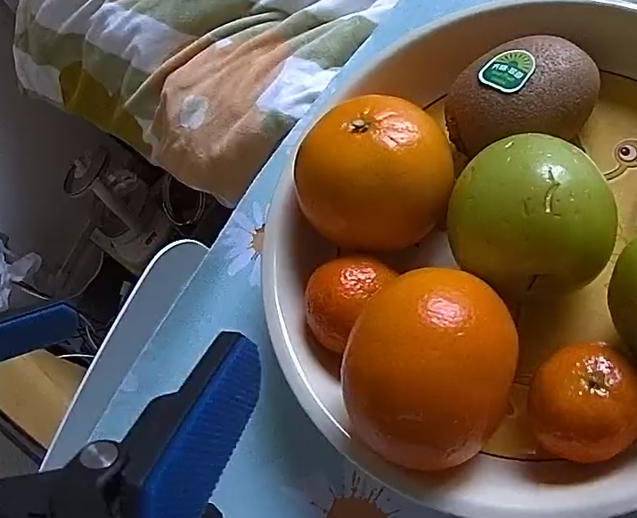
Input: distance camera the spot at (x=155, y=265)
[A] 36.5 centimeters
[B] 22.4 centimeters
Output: [B] 22.4 centimeters
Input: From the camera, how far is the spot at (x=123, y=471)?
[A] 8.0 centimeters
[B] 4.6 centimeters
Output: [A] 8.0 centimeters
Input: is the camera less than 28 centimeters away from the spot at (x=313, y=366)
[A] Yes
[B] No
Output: [A] Yes
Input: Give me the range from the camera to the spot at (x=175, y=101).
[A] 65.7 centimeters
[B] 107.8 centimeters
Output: [A] 65.7 centimeters
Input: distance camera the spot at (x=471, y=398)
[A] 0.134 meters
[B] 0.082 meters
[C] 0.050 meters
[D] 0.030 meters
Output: [A] 0.134 meters
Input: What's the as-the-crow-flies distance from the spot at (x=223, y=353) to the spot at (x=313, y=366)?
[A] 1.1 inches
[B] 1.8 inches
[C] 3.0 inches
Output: [C] 3.0 inches
